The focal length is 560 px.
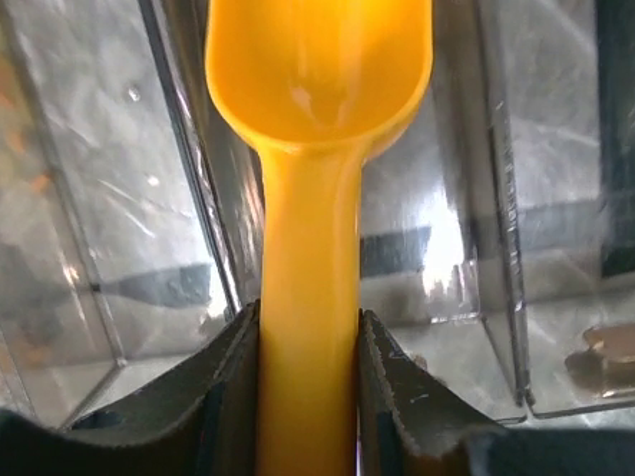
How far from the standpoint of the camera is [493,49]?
0.630 feet

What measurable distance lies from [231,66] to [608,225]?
14.9 cm

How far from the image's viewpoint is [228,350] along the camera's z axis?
109mm

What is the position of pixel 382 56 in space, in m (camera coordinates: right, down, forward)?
(0.018, -0.049, 0.152)

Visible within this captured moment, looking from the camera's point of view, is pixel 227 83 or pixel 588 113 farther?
pixel 588 113

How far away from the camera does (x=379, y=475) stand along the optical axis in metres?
0.071

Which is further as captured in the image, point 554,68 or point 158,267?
point 158,267

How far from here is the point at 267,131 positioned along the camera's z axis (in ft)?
0.478

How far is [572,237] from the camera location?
0.209m

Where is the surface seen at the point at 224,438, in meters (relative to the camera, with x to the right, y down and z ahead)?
(-0.014, 0.030, 0.084)

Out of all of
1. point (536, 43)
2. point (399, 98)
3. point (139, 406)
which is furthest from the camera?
point (536, 43)

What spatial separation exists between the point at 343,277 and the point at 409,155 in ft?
0.286

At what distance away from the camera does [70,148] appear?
0.720 ft

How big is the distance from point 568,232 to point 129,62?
17.4cm

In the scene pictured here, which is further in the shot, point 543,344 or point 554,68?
point 543,344

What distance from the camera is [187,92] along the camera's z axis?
208 mm

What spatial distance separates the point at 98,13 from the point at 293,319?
142mm

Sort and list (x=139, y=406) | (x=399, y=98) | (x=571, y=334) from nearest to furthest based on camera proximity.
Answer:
(x=139, y=406) → (x=399, y=98) → (x=571, y=334)

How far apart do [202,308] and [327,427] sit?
0.406 ft

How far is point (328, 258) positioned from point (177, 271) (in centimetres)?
11.5

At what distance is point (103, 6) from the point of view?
202 mm

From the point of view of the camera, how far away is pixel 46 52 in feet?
0.686

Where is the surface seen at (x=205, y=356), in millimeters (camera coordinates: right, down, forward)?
(-21, 22, 106)
